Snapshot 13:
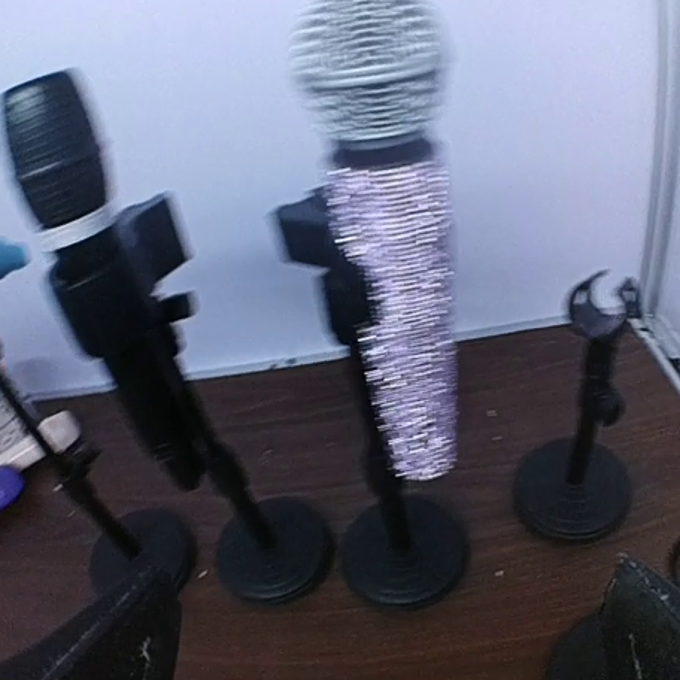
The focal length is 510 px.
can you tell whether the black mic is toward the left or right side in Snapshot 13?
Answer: left
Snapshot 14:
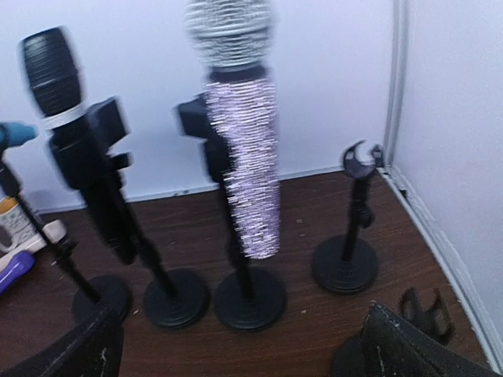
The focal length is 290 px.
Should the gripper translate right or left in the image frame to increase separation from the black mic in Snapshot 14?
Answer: right
